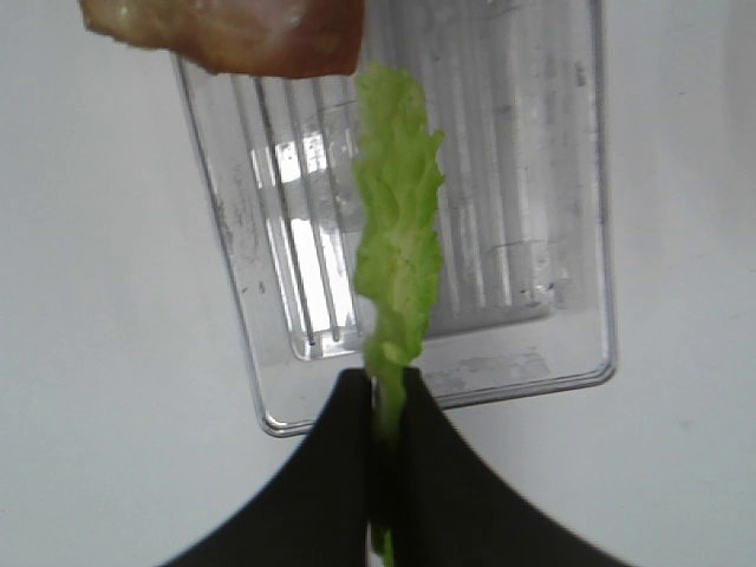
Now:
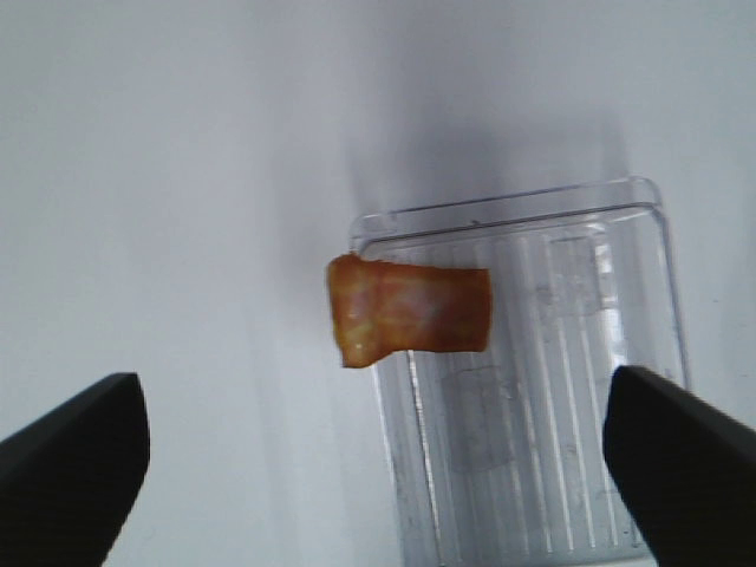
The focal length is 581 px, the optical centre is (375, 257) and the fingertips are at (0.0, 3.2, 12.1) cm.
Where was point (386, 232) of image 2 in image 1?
out of view
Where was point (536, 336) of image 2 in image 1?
[424, 51]
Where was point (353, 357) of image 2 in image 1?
[109, 20]
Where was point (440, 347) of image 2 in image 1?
[296, 71]
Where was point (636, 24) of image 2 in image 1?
out of view
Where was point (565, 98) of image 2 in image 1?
out of view
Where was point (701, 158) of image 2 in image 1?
out of view
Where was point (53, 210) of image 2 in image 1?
out of view
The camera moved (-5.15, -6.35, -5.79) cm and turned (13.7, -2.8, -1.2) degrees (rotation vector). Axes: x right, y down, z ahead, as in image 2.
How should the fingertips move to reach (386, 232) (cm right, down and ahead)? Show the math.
In image 1: out of view, so can't triangulate
Estimated depth ~ 29.9 cm
Right of the camera = (x - centre x) * depth / focal length = (386 - 375) * 29.9 / 581 = 0.6 cm
Down from the camera = (y - centre y) * depth / focal length = (232 - 257) * 29.9 / 581 = -1.3 cm
Offset = (right, down, depth) - fingertips = (0.6, -1.3, 29.9) - (0.0, 3.2, 12.1) = (0.6, -4.5, 17.8) cm
Between the fingers? no
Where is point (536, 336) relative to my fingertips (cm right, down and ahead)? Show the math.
In image 1: (424, 51)
Lens distortion: small
Corrected for the turn = (424, 51) rotated by (-13.7, 2.8, 1.2) degrees = (452, 198)
Shift in y = 198 - 336 = -138 px
Pixels from centre = 198 - 257 = -59 px
Depth = (focal length * move down - pixels from centre * move ahead) / shift = (581 * (-6.35) - (-59) * (-5.79)) / (-138) = (-3689.35 - 341.61) / (-138) = -4030.96 / (-138) = 29.2 cm
Right of the camera = (x - centre x) * depth / focal length = (536 - 375) * 29.2 / 581 = 8.1 cm
Down from the camera = (y - centre y) * depth / focal length = (336 - 257) * 29.2 / 581 = 4.0 cm
Offset = (right, down, depth) - fingertips = (8.1, 4.0, 29.2) - (0.0, 3.2, 12.1) = (8.1, 0.8, 17.1) cm
Between the fingers? no
